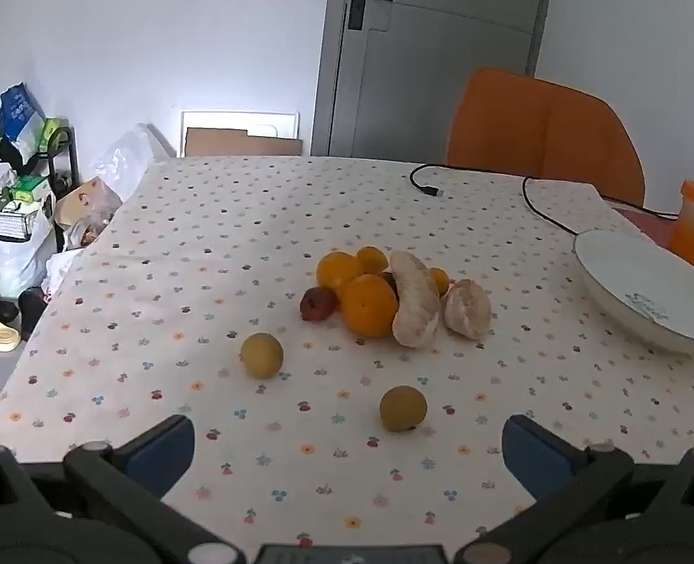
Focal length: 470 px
The spot at (565,84) is how far from the spot at (51,378) in inches?
71.9 in

I wonder if the spot at (419,479) is further away from the camera than the spot at (565,84).
no

is the spot at (284,80) behind the spot at (51,378) depth-wise
yes

what is distance between the spot at (419,479) and the spot at (582,179)
Measure in inches.
34.5 in

Nearer to camera: the spot at (497,357), or the spot at (105,44)?
the spot at (497,357)

